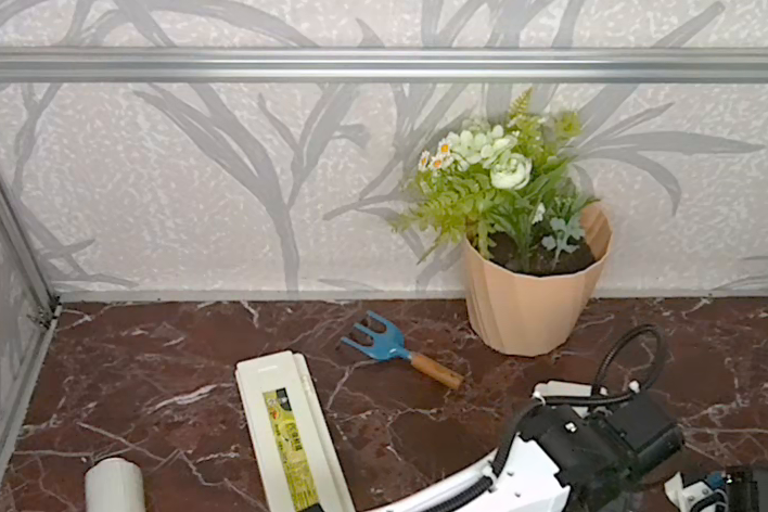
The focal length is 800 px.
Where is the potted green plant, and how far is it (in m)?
(536, 263), 1.111 m
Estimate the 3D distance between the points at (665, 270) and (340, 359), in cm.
53.1
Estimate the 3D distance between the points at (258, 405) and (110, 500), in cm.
20.8
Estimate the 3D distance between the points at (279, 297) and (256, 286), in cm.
4.6
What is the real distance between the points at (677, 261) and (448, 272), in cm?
35.4
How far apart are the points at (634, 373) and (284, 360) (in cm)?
49.7
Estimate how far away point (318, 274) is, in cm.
123.9
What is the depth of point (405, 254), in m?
1.21
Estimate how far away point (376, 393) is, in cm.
112.3
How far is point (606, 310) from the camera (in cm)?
121.3
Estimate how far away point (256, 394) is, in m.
1.01
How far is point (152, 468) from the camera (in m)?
1.04
